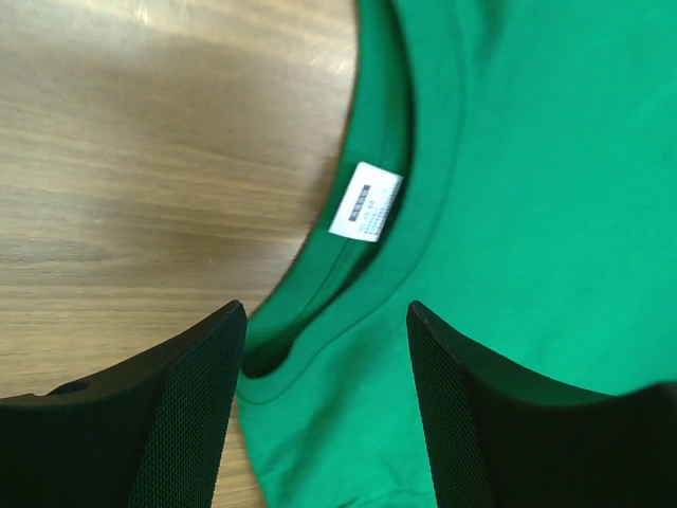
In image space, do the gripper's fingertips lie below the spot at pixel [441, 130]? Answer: yes
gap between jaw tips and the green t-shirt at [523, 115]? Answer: 131 millimeters
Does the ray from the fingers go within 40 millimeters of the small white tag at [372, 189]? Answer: yes
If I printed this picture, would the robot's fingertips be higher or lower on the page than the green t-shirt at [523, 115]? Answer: lower
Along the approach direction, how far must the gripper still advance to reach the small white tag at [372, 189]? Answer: 52 millimeters
